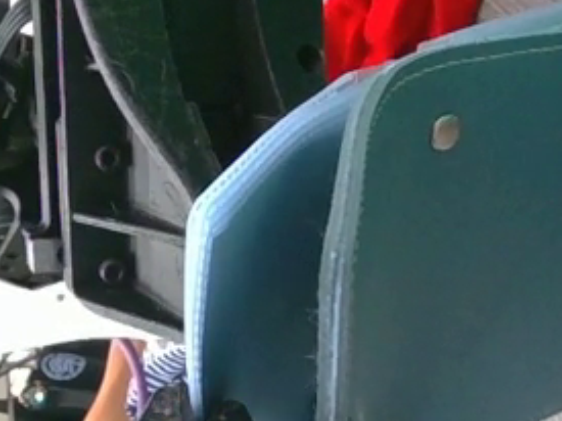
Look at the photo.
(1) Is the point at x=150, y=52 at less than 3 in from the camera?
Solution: No
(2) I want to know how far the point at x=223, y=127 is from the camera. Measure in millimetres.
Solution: The point at x=223, y=127 sits about 231 mm away.
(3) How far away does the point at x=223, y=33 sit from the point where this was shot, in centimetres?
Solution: That's 23.3 cm.
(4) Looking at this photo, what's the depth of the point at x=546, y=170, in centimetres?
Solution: 13.9 cm.
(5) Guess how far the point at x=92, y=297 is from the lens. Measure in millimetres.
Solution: Estimated at 222 mm.
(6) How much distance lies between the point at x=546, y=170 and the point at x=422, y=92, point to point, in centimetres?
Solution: About 2.8 cm apart.
